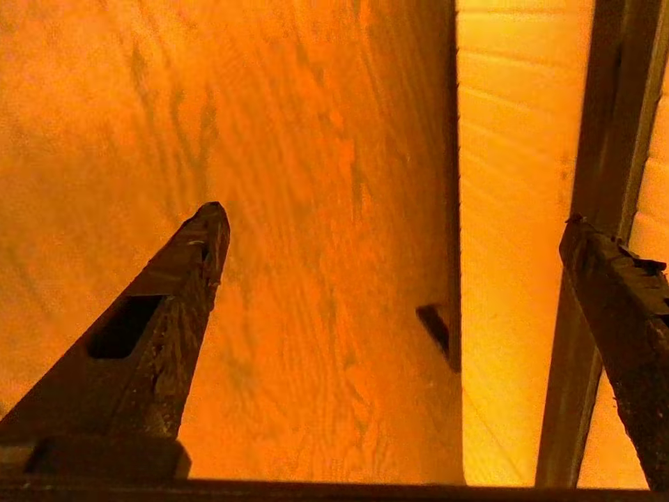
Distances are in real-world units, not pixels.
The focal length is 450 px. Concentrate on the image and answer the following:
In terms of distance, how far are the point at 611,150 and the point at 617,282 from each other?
0.280ft

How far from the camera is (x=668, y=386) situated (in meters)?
0.074

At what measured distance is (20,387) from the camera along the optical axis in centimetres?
44.0

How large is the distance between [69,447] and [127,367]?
0.014 metres

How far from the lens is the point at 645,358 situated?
82 millimetres

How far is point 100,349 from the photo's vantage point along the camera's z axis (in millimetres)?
76

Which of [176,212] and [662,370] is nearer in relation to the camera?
[662,370]

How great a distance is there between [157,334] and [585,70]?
0.606ft

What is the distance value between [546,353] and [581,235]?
169 mm

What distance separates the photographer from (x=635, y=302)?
0.087 m

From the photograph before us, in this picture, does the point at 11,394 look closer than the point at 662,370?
No

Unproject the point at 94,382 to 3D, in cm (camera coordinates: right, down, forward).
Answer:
(-3.5, 1.9, 6.7)

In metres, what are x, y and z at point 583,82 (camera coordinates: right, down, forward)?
(0.102, -0.069, 0.178)

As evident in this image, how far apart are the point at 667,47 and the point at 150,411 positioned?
171 mm

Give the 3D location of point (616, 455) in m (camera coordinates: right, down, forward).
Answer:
(0.133, 0.097, 0.203)

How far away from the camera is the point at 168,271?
9.4cm

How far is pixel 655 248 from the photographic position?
158 millimetres

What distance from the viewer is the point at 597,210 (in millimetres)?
171

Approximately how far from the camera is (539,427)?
0.936ft

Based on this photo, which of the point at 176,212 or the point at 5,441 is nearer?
the point at 5,441
